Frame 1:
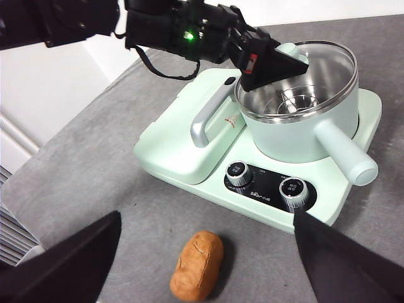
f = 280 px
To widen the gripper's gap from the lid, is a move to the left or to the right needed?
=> left
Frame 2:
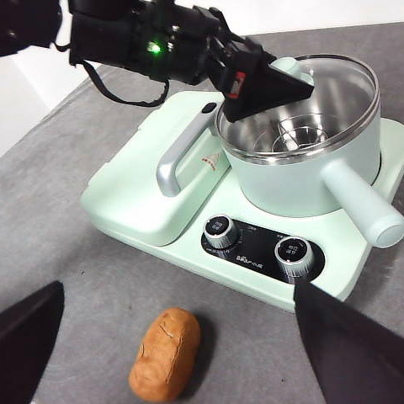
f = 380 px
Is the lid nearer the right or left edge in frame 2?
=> right
